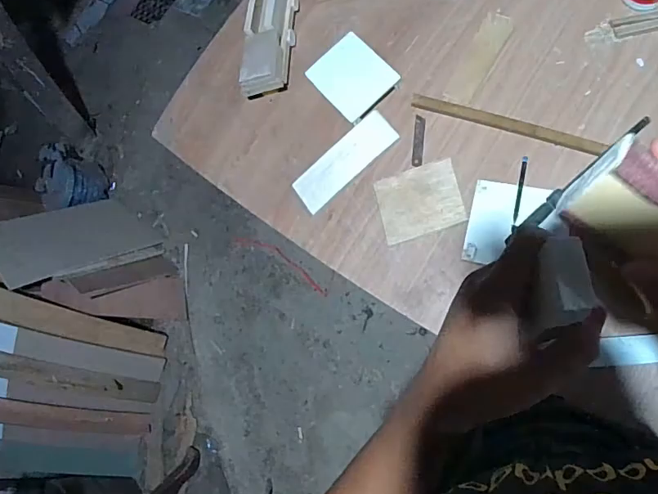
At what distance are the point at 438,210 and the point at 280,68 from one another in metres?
0.404

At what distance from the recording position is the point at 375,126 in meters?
0.833

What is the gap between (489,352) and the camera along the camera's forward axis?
0.846 feet

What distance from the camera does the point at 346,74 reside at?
0.857 metres

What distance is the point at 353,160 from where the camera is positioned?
0.836m

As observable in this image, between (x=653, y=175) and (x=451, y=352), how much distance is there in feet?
0.498

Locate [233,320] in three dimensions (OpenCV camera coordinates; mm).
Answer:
(-350, 252, 1755)

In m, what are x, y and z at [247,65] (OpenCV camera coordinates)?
(-0.172, -0.328, 0.902)

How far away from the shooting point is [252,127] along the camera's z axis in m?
0.946

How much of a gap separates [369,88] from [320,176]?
0.557 ft

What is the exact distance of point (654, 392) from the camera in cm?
59.8

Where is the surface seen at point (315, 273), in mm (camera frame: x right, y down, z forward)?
(-46, 86, 1667)

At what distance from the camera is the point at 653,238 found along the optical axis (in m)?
0.189

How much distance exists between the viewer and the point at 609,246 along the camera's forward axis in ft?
0.682

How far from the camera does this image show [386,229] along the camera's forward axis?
0.801 m
